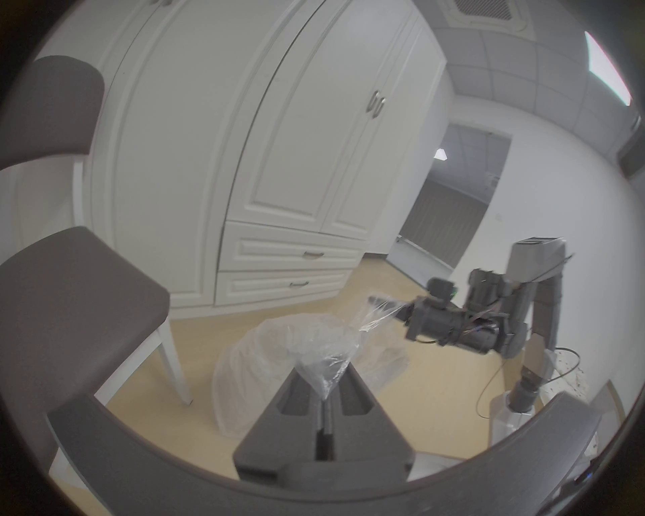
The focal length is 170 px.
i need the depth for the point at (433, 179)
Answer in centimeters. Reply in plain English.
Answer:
Measured from the camera, the point at (433, 179) is 537.7 centimeters away.
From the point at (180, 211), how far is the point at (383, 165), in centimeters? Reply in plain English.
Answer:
Going straight from the point at (180, 211) to the point at (383, 165) covers 85.1 centimeters.
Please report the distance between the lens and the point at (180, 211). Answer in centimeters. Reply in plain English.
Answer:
The z-distance from the camera to the point at (180, 211) is 38.7 centimeters.
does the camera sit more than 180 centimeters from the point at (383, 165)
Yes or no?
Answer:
no
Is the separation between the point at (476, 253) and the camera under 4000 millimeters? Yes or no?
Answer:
yes
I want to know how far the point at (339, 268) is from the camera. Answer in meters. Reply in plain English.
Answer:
The distance between the lens and the point at (339, 268) is 1.004 meters.
